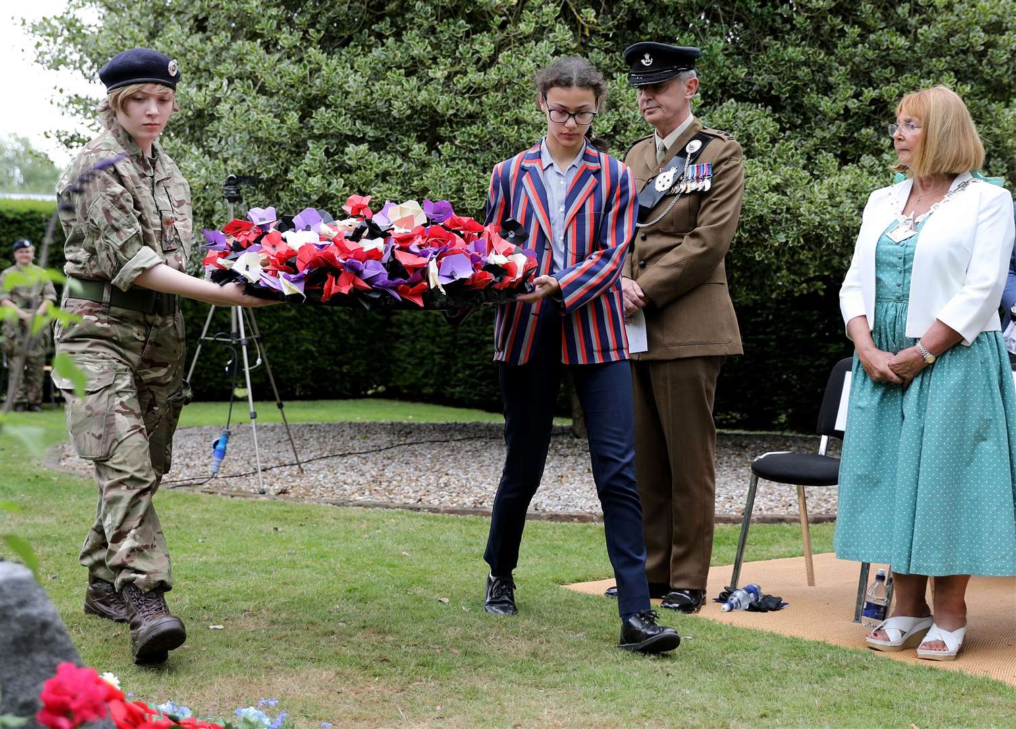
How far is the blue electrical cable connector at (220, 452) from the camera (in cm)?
836.7
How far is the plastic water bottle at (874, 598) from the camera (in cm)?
475.0
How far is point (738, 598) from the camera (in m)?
4.918
